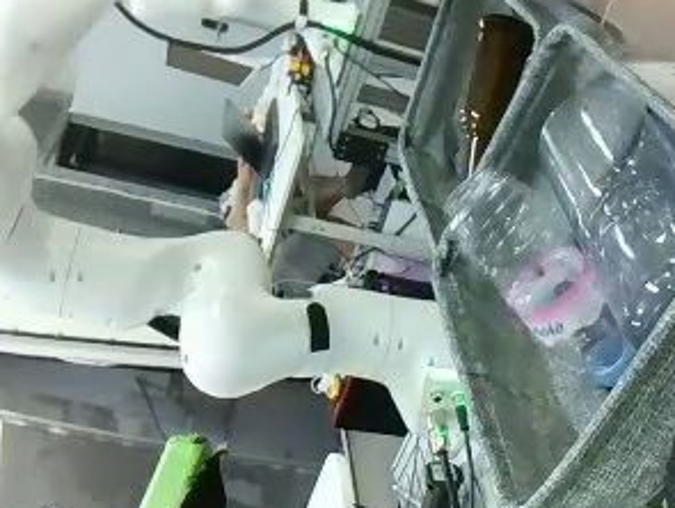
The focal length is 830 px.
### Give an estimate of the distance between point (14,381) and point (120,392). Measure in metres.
0.50m.

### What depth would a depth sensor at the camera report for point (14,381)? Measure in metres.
3.63m.

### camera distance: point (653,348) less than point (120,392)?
Yes.

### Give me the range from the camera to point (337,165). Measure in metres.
2.62m.

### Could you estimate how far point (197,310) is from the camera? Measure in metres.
0.99m.

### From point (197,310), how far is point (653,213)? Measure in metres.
0.60m.

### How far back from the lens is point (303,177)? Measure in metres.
2.46m.

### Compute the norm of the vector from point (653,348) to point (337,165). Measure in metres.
2.29m.

